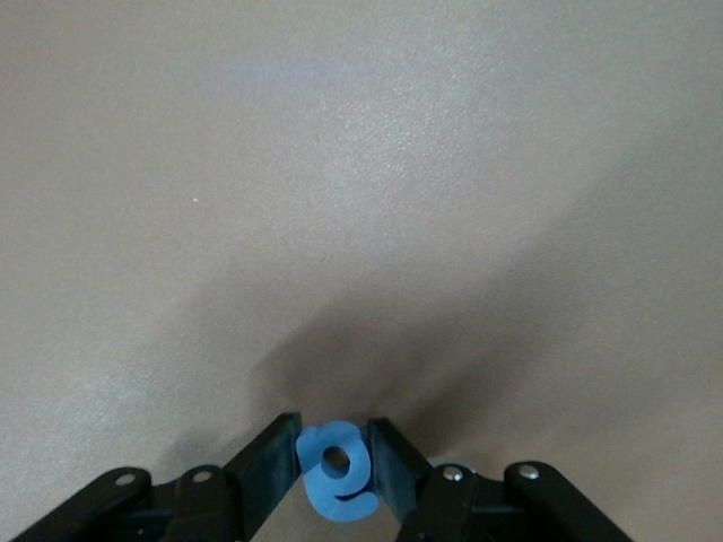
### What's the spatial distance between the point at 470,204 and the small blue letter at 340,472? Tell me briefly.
4 inches or so.

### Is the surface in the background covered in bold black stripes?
No, it is plain greyish-beige.

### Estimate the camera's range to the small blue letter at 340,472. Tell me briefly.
It's roughly 6 inches from the lens.

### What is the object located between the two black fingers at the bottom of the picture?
A blue piece shaped like a letter or number.

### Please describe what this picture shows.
A black two-fingered gripper holds a small blue character-shaped piece above a plain greyish-beige surface, on which a soft shadow falls.

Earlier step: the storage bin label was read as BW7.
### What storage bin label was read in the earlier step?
BW7

